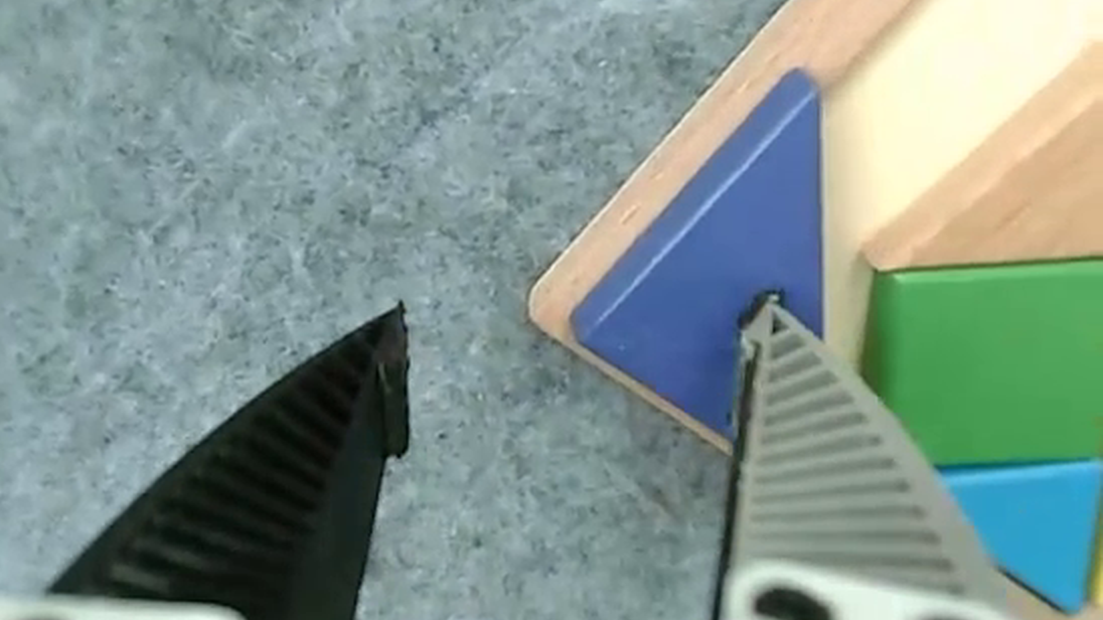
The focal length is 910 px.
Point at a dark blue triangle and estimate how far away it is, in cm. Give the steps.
Position in the image: (723, 256)
Endpoints: (677, 194), (822, 321)
Size in the image = √((822 - 677)² + (321 - 194)²) = 193 px
Real size ≈ 2.8 cm
Distance = focal length × real size / size in the image = 910 × 2.8 / 193 = 13.2 cm
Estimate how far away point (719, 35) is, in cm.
12.8
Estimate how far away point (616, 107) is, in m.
0.133
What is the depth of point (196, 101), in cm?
13.4
